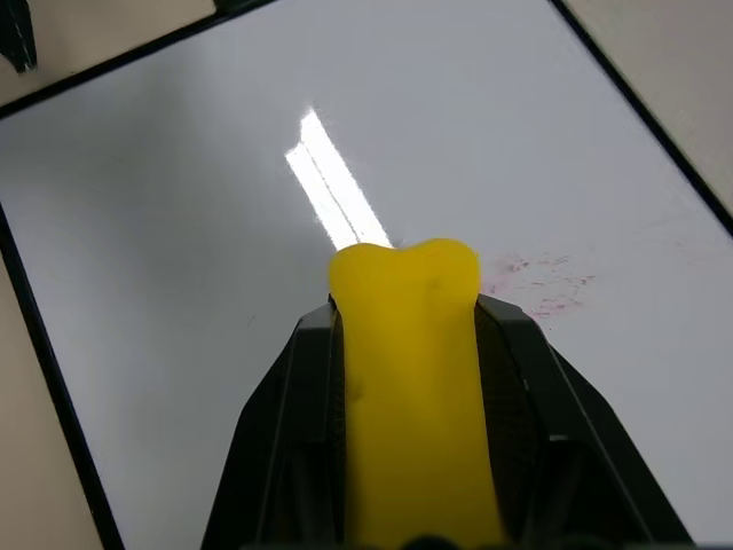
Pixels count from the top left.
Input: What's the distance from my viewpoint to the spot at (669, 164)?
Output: 160 mm
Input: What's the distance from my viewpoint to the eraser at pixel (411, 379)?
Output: 86 mm
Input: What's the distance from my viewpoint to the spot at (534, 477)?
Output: 64 mm
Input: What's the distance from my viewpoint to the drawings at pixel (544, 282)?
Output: 148 mm
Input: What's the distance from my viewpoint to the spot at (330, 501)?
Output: 64 mm
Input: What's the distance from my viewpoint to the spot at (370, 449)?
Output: 81 mm
